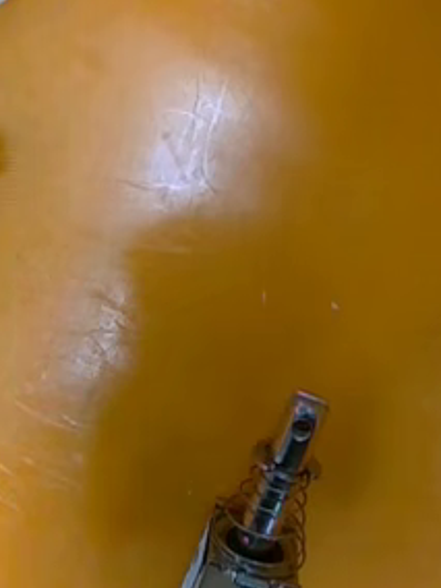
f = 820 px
how far away is the spot at <243, 241> from the camera in this shot
Give it in inches.
Answer:
4.4 inches
Q: distance between the spot at <402, 491> and the spot at <164, 245> in inches?
Answer:
2.0 inches
In the actual world, the spot at <330, 278> is how far from the spot at <243, 241> in inches?
Answer:
0.5 inches
How far off is the spot at <299, 270> from whoever took this picture in inches?
Answer:
4.4 inches
Where along the depth axis is the spot at <402, 491>, counting from the camera in inches?
Answer:
4.8 inches
Give an estimate of the distance between the spot at <311, 504> and the spot at <299, 270>. Give it in inches.
Answer:
1.5 inches
